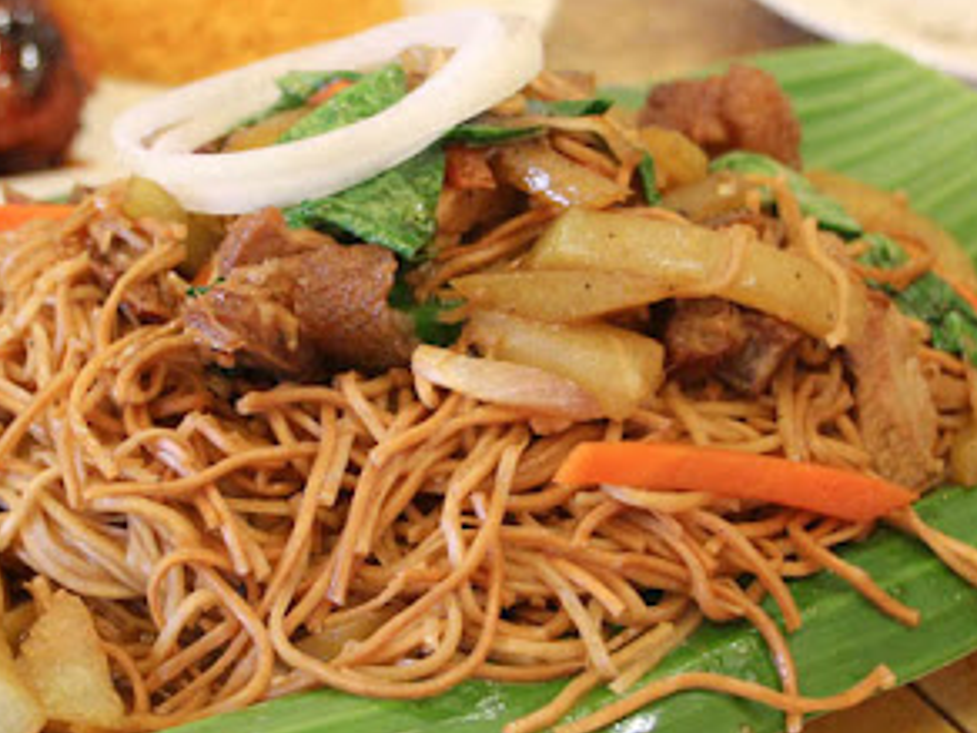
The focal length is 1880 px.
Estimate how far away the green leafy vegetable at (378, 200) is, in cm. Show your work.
Edge pixels: (396, 63), (397, 257)
Actual span ≈ 2.9 cm
Span in pixels = √((397 − 396)² + (257 − 63)²) = 194 px
Depth = focal length × actual span / span in pixels = 1880 × 2.9 / 194 = 28.1 cm
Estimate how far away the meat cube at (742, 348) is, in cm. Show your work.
Edge pixels: (663, 326), (800, 349)
Actual span ≈ 2.1 cm
Span in pixels = √((800 − 663)² + (349 − 326)²) = 139 px
Depth = focal length × actual span / span in pixels = 1880 × 2.1 / 139 = 28.4 cm
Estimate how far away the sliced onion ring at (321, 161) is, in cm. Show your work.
Edge pixels: (120, 173), (541, 37)
Actual span ≈ 6.6 cm
Span in pixels = √((541 − 120)² + (173 − 37)²) = 442 px
Depth = focal length × actual span / span in pixels = 1880 × 6.6 / 442 = 28.1 cm
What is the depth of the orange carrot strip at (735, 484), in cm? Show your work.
Edge pixels: (566, 457), (913, 500)
Actual span ≈ 5.0 cm
Span in pixels = √((913 − 566)² + (500 − 457)²) = 350 px
Depth = focal length × actual span / span in pixels = 1880 × 5.0 / 350 = 26.9 cm
